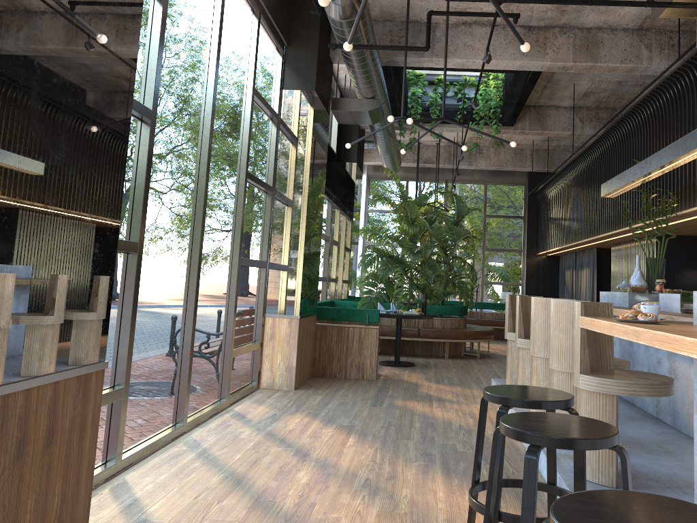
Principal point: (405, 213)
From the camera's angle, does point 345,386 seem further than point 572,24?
No

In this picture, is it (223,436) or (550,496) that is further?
(223,436)

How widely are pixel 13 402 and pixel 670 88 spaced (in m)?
6.50

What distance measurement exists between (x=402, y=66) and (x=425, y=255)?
366 cm

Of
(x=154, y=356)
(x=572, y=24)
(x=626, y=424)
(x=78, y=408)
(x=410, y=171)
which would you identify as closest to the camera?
(x=78, y=408)

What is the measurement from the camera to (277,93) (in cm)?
672

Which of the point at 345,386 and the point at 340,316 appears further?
the point at 340,316

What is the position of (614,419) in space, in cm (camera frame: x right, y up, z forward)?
(112, -111, 325)

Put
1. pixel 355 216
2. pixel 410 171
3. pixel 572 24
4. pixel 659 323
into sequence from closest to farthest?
pixel 659 323 → pixel 572 24 → pixel 355 216 → pixel 410 171

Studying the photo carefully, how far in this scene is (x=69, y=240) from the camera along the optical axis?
2284 millimetres

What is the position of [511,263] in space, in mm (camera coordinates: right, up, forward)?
(2558, -1214, 14659)

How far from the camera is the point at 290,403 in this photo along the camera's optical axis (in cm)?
571

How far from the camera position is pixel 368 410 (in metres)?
5.58

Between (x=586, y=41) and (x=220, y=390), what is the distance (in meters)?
5.77

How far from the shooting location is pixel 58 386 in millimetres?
2253

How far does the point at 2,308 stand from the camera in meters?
1.94

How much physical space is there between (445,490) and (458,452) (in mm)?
839

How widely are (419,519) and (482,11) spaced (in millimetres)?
5807

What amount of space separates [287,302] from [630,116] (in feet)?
16.0

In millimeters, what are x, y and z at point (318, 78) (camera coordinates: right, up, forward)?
(-1011, 1541, 6927)

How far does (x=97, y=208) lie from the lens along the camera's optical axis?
2.47 metres

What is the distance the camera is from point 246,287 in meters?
6.00

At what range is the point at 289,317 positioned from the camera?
648 cm
